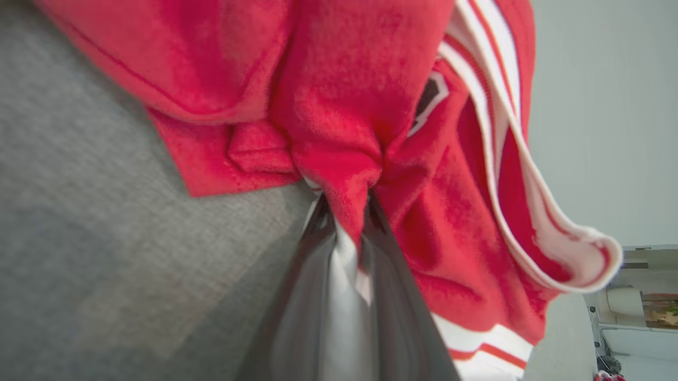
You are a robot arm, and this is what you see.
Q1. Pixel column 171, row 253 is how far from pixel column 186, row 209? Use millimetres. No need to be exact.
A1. 12 mm.

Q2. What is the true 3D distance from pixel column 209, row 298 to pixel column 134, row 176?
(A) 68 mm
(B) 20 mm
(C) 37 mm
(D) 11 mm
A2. (C) 37 mm

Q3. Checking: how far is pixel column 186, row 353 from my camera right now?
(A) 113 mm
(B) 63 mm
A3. (B) 63 mm

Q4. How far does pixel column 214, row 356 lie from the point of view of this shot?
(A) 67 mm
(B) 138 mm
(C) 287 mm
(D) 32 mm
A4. (A) 67 mm

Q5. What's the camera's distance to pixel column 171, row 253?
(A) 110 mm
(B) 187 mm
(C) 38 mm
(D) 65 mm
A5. (D) 65 mm

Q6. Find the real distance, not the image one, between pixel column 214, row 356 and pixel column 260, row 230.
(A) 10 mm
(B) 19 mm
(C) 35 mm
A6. (C) 35 mm

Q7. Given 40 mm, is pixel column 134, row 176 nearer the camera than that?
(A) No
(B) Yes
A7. (A) No

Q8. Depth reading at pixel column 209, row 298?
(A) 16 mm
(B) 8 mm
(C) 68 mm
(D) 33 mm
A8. (C) 68 mm

